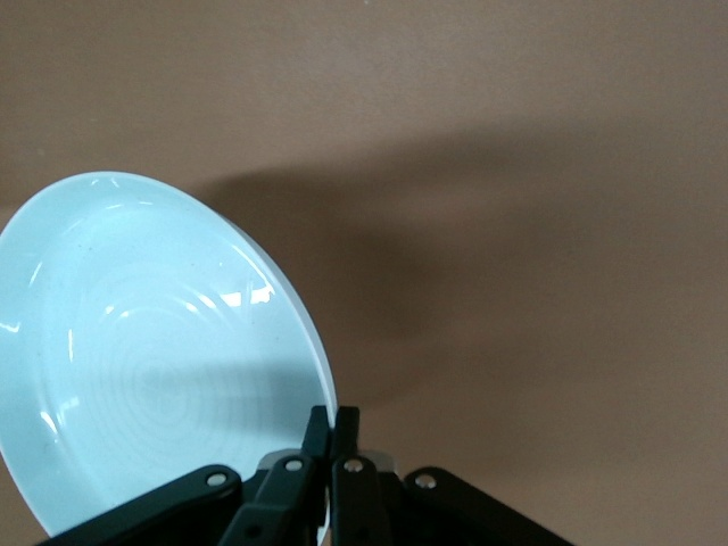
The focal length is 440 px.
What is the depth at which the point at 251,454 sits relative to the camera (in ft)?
0.62

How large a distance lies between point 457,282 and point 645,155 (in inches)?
5.48

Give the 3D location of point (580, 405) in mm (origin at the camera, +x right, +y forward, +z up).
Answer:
(162, 330, -99)

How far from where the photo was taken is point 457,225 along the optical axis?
29.2 centimetres

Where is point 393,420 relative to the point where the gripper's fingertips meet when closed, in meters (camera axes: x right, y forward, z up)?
(0.031, 0.185, -0.056)

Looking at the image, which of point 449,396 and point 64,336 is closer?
point 64,336

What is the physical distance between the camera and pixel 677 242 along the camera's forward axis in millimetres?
284

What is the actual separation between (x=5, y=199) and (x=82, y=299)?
186 mm

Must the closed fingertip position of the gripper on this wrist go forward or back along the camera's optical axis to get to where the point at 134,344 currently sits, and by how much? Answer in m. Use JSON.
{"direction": "forward", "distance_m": 0.035}

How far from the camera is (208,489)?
0.11 m

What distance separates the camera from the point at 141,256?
0.19m

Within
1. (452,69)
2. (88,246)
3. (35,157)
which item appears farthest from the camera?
(35,157)

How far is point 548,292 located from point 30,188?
1.218 ft

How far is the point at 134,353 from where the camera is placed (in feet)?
0.66

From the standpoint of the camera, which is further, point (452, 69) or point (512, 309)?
point (512, 309)

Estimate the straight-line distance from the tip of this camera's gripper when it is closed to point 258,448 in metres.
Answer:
0.05

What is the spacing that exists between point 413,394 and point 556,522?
0.576 ft

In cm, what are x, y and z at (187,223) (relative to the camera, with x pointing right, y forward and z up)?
(-7.3, 17.7, 2.1)

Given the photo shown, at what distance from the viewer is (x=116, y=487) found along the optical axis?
0.21 metres

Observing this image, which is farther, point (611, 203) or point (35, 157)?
point (35, 157)

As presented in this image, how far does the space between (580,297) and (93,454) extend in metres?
0.30

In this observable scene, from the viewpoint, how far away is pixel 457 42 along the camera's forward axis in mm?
256

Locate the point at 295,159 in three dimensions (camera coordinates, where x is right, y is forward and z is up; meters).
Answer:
(-0.047, 0.286, 0.075)

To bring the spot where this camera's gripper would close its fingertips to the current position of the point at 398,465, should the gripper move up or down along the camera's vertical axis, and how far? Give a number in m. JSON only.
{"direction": "down", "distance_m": 0.098}

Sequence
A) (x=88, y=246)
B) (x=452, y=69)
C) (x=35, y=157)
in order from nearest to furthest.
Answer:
(x=88, y=246) < (x=452, y=69) < (x=35, y=157)

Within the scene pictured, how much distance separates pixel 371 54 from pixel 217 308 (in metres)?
0.18

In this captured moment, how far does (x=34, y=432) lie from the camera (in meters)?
0.21
